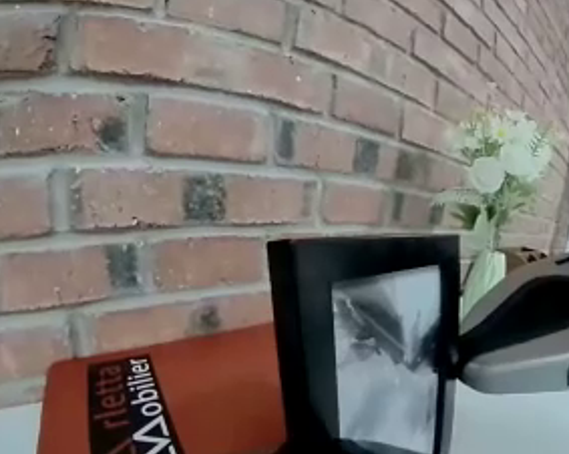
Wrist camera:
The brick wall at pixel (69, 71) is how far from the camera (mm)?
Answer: 200 millimetres.
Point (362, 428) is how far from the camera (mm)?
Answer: 104 millimetres.
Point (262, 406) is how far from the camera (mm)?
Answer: 188 millimetres.
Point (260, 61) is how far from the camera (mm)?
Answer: 276 millimetres.
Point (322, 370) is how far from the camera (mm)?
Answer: 97 millimetres.
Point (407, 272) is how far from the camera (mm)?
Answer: 119 millimetres.
